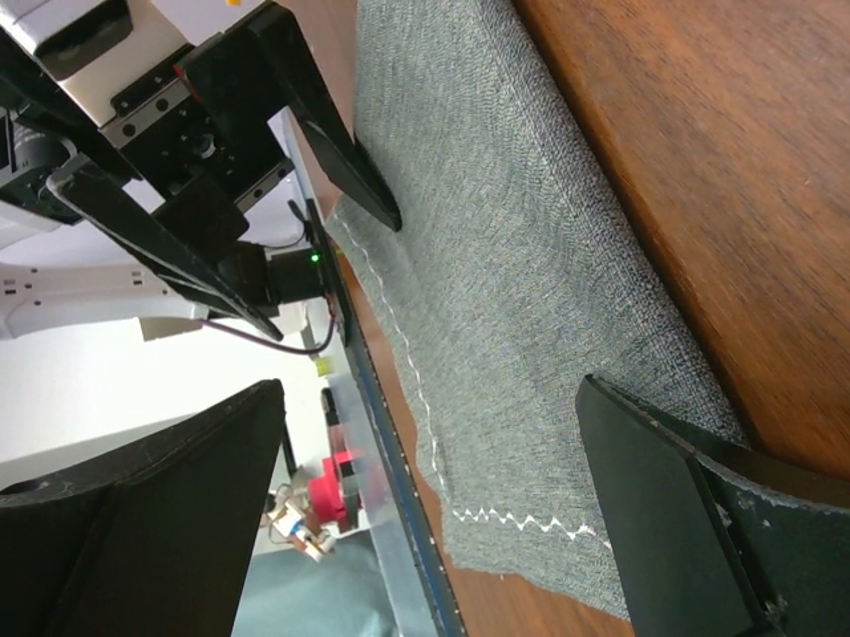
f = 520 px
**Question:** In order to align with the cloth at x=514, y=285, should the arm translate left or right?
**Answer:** right

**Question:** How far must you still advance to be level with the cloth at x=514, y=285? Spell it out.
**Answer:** forty millimetres

